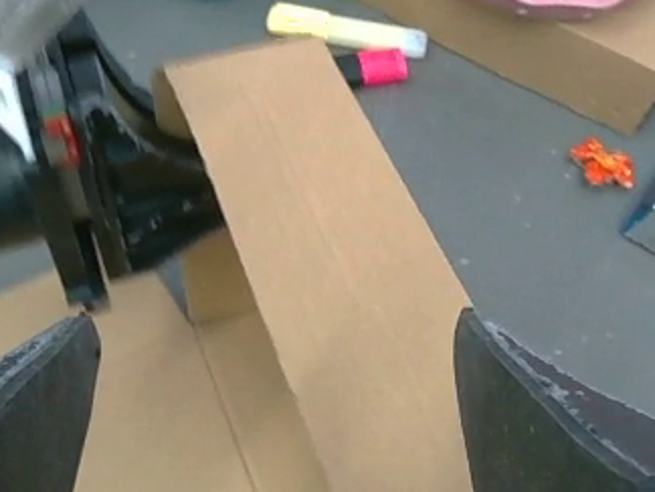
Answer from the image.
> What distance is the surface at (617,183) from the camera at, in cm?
54.8
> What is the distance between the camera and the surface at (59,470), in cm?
12.1
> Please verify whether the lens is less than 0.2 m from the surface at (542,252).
no
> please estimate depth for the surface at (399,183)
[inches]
10.0
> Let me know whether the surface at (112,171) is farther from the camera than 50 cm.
no
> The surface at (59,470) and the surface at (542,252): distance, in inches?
17.2
